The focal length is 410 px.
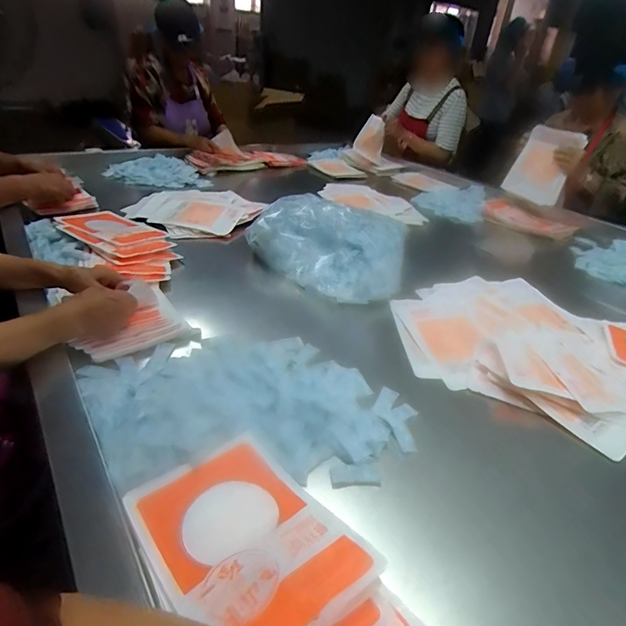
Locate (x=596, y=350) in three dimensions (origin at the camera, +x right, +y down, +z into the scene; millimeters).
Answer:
(552, 73, 803)

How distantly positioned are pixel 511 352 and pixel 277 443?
46.0 centimetres

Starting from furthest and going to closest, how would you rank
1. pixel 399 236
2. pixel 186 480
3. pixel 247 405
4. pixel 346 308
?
1. pixel 399 236
2. pixel 346 308
3. pixel 247 405
4. pixel 186 480

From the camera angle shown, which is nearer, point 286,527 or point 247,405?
point 286,527

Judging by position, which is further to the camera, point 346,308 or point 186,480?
point 346,308

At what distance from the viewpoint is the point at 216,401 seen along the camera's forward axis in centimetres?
57.6

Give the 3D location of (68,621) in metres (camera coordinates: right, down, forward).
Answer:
(-0.166, 0.210, 0.280)

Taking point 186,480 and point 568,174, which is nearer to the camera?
point 186,480

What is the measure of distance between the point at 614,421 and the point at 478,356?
0.23 meters

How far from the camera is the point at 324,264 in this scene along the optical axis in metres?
0.99

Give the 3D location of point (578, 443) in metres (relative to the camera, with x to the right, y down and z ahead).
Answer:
(0.412, 0.202, 0.639)

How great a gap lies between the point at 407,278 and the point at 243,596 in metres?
1.56

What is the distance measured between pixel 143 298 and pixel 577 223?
1462 mm

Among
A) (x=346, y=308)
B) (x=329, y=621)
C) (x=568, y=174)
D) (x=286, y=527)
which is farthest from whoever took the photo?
(x=568, y=174)

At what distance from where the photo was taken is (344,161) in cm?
208.5

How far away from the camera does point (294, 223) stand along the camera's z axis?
1.03 m

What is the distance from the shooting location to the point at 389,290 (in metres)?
0.96

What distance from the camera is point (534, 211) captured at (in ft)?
5.16

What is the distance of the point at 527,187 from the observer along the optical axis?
61.94 inches

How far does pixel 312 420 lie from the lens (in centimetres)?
59.6

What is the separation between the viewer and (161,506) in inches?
18.10

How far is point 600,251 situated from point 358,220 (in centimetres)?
82.1

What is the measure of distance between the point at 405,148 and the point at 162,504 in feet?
6.96
